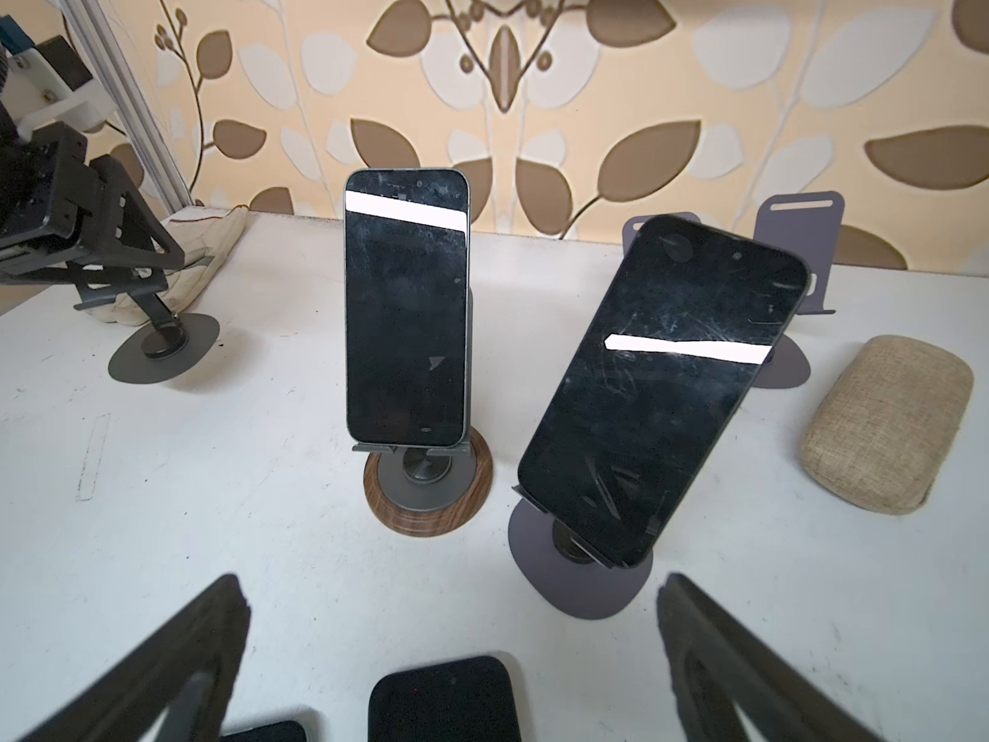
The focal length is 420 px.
<question>In the wrist-mounted camera's picture, how far above or below the tool's aim does the upright phone located at column 405, row 322 appear? Answer in millimetres. No need to be exact.</question>
<answer>up 3mm</answer>
<question>What's the left-right separation from the fingertips to the wood-based stand located at column 426, row 514? Answer in millimetres. No need to be exact.</question>
<answer>left 15mm</answer>
<question>Say how far the tool tip is from the tilted phone located at column 661, row 391.
A) 208mm
B) 139mm</question>
<answer>B) 139mm</answer>
<question>gripper to the purple stand located at column 575, row 585: go left or go right?
A) left
B) right</question>
<answer>B) right</answer>
<question>How far is the upright phone located at column 405, row 322 displaced sideways from the gripper fingers?
A) left 25mm
B) right 25mm</question>
<answer>A) left 25mm</answer>
